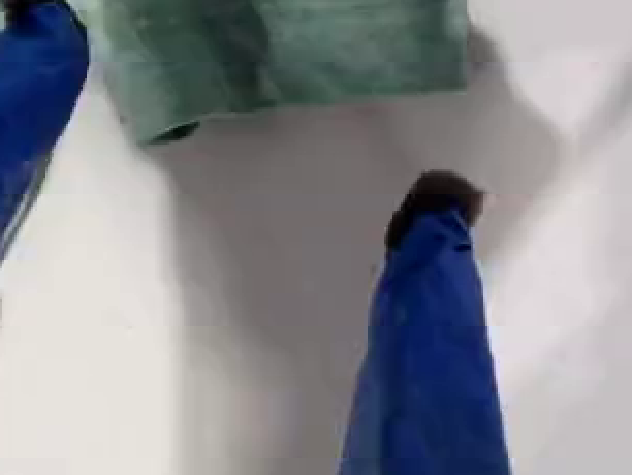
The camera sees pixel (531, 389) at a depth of 23 cm.
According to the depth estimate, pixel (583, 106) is 20 cm from the camera.
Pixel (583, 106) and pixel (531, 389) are 7 cm apart.
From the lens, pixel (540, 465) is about 23 cm away.
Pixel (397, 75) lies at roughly 21 cm from the camera.
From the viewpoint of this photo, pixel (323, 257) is 23 cm away.
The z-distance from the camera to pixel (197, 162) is 23 cm.
